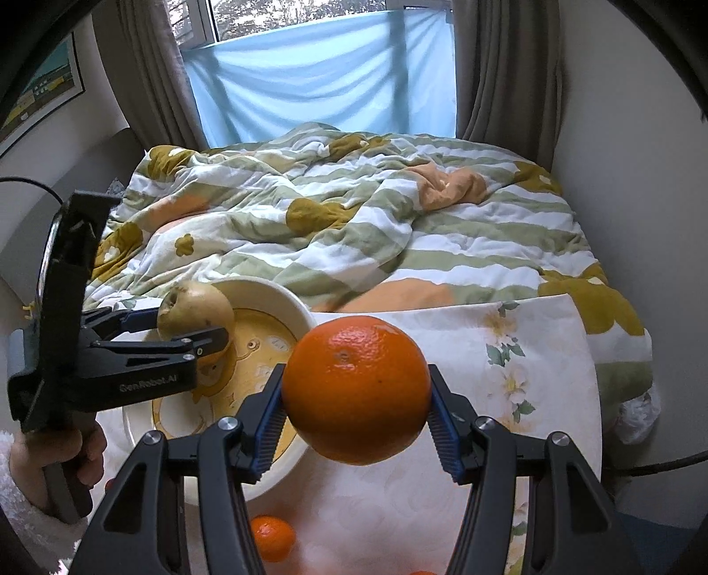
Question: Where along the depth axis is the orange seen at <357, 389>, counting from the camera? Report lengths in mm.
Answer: 79 mm or so.

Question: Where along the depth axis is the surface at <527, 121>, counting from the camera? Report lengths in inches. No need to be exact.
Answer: That's 31 in.

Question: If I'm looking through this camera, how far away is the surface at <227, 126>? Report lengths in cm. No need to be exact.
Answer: I'd say 116 cm.

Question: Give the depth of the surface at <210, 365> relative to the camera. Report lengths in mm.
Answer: 219 mm, roughly.

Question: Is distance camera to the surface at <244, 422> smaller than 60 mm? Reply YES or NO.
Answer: NO

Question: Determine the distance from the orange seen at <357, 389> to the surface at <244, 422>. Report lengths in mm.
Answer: The distance is about 37 mm.

